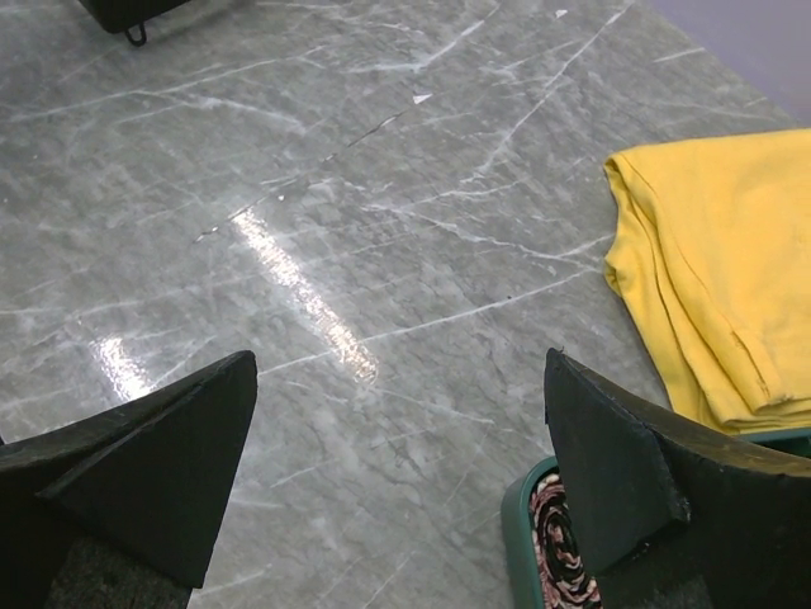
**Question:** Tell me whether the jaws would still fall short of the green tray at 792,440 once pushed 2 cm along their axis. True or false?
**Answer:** true

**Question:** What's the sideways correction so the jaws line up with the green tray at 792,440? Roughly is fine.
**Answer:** Around 23 cm right.

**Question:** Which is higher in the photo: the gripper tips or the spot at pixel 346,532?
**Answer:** In the photo, the gripper tips appear higher than the spot at pixel 346,532.

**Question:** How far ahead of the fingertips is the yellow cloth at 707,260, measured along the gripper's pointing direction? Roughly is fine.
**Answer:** Estimated 19 cm.

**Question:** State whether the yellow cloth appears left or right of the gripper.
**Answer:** Going by the photo, right.

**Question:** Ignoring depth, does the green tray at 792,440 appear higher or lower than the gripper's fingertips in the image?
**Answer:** In the image, the green tray at 792,440 appears lower than the gripper's fingertips.

